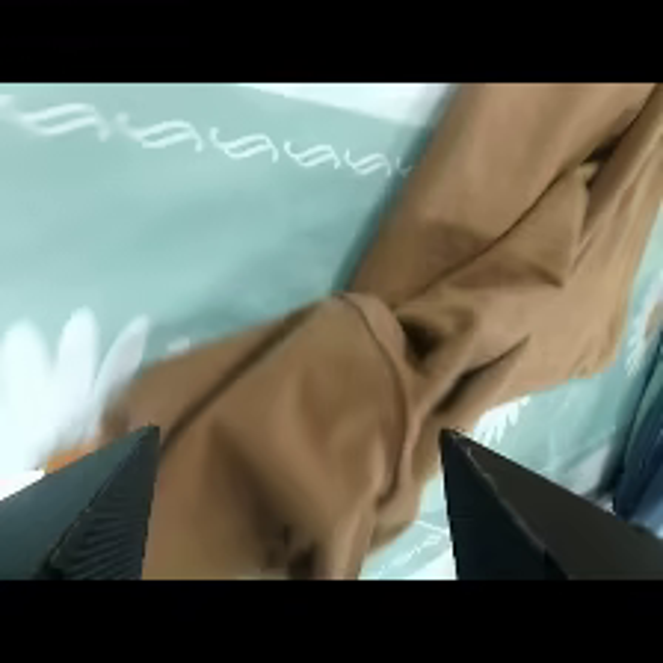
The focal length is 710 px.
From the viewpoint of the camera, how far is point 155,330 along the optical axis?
24.1cm

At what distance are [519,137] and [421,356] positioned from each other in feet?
0.431

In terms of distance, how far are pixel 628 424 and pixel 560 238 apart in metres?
0.417

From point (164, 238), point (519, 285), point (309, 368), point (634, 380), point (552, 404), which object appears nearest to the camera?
point (164, 238)

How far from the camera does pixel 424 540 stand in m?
0.444

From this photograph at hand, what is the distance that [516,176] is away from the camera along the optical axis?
0.371 meters

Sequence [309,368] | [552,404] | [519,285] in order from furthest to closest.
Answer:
[552,404]
[519,285]
[309,368]

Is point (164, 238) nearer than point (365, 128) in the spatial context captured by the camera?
Yes

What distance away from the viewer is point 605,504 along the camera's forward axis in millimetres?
744

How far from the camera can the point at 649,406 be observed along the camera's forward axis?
0.723 meters

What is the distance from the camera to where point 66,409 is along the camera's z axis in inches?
8.78

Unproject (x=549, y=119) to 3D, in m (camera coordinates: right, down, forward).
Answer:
(0.126, -0.118, 0.374)

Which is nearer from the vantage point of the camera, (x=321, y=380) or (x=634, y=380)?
(x=321, y=380)

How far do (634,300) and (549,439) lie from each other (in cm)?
15.5

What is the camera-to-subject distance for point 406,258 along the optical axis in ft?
1.082

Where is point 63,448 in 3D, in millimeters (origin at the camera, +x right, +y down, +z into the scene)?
(-78, 34, 226)

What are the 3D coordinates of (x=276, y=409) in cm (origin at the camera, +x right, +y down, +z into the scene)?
(-1.2, 2.6, 27.6)

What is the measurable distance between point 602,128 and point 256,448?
285mm

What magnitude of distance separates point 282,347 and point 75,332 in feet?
0.299

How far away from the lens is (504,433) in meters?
0.497

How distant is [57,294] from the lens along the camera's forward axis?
0.691 feet

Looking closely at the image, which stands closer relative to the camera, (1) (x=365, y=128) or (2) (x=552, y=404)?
(1) (x=365, y=128)
